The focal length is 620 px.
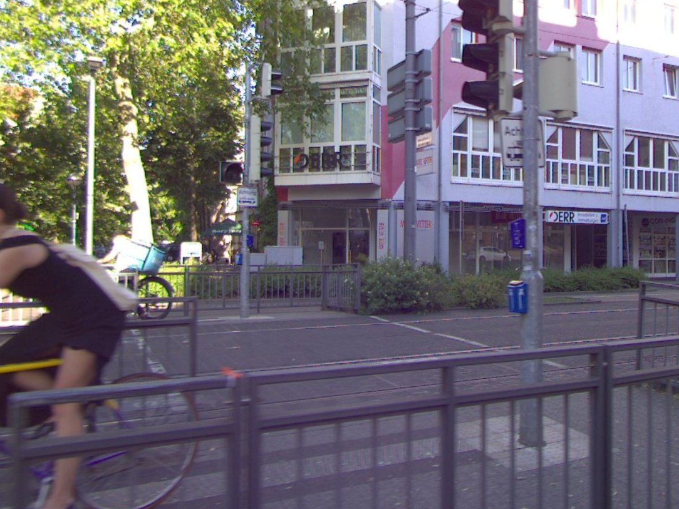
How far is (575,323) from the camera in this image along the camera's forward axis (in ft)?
32.1

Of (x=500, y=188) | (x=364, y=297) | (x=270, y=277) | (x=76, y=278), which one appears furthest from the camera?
(x=500, y=188)

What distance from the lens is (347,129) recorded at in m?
20.7

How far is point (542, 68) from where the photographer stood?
4183mm

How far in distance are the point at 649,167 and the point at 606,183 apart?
2.86 m

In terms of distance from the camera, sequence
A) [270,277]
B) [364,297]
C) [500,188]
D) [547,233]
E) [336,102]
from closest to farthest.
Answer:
[364,297]
[270,277]
[336,102]
[500,188]
[547,233]

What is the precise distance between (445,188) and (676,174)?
12509mm

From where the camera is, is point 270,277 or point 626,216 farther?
point 626,216

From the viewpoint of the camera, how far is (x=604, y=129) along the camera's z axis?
2483 cm

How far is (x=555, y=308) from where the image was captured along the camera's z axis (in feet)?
40.2

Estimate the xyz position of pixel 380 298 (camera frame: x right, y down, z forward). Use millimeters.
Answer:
(812, 812, 11883)

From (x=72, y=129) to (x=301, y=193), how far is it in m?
15.1

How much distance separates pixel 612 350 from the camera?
24.5 ft

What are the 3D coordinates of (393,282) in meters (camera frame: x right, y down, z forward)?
(1.05, 0.53, 11.88)

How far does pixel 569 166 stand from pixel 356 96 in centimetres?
992

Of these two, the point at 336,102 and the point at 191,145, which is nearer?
the point at 336,102

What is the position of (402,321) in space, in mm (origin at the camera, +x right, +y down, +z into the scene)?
(1057, 1069, 10226)

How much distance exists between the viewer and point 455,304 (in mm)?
12756

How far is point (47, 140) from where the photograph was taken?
28.7 m

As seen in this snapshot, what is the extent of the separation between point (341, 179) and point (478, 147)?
5621 millimetres

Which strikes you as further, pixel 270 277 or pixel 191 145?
pixel 191 145

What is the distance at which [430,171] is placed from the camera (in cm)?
2169

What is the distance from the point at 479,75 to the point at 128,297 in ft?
9.77
